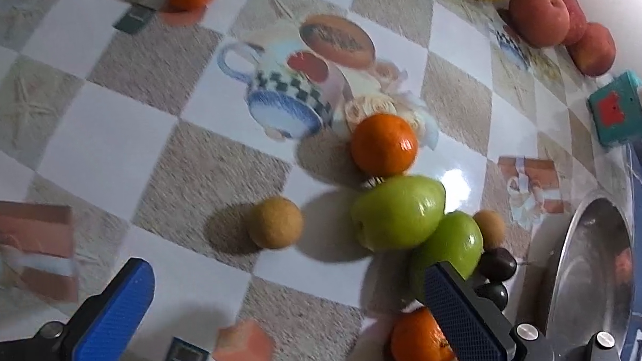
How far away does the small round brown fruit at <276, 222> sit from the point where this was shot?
14.3 cm
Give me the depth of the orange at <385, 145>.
15.6 cm
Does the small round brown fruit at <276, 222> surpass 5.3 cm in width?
no
